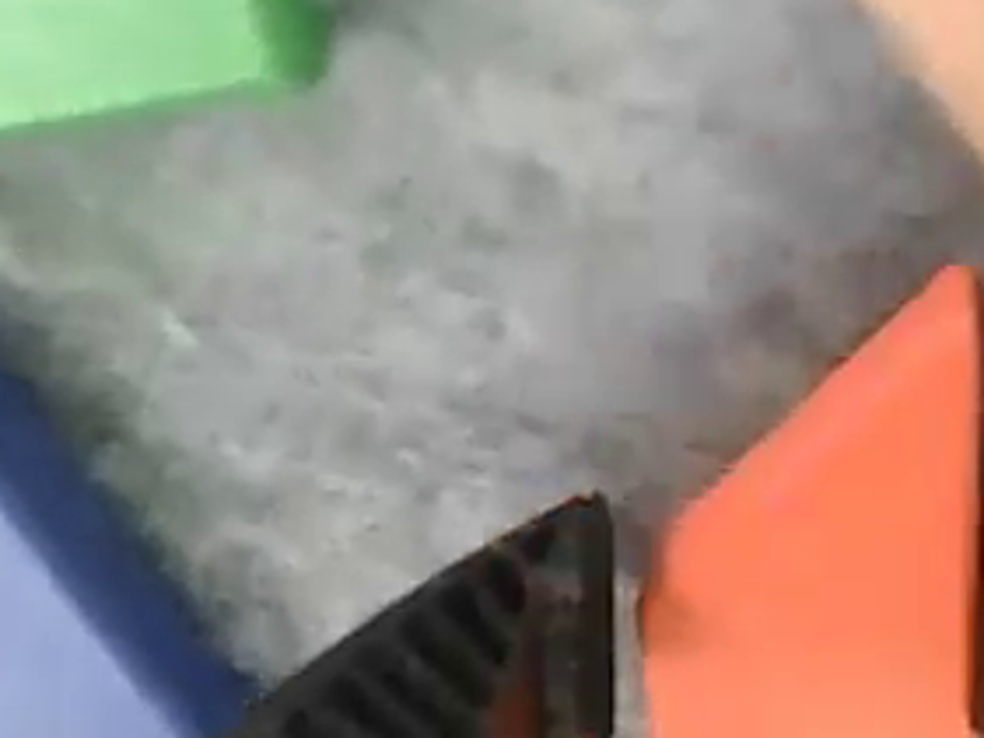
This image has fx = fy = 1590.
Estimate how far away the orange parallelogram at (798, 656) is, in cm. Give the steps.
Actual size: about 2.3 cm
Edge pixels: (645, 654), (971, 659)
Apparent size = sqrt((971 - 645)^2 + (659 - 654)^2) = 326 px
Distance from the camera = focal length * actual size / apparent size = 1590 * 2.3 / 326 = 11.2 cm
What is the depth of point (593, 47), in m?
0.10
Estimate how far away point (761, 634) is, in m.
0.11
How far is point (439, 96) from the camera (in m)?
0.11
